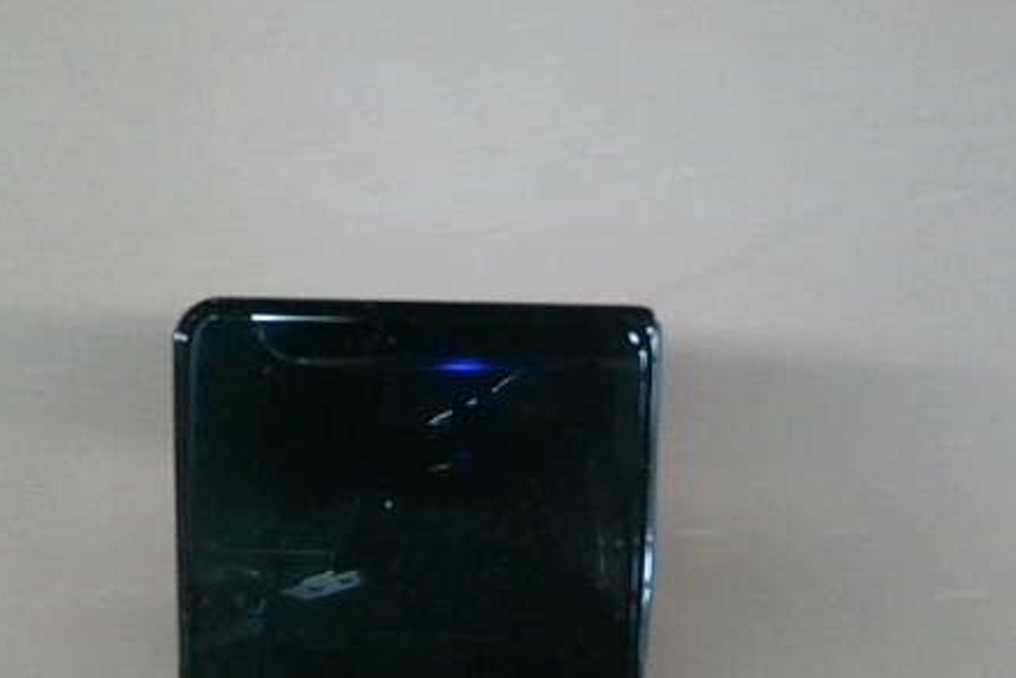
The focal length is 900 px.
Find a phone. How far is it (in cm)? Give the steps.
Pixel: (416, 479)
Edge pixels: (182, 628), (644, 631)
Apparent size = sqrt((644 - 182)^2 + (631 - 628)^2) = 462 px
Real size: about 6.8 cm
Distance from the camera = focal length * real size / apparent size = 900 * 6.8 / 462 = 13.2 cm
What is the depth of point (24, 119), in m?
0.213
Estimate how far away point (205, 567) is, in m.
0.132
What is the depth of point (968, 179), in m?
0.208
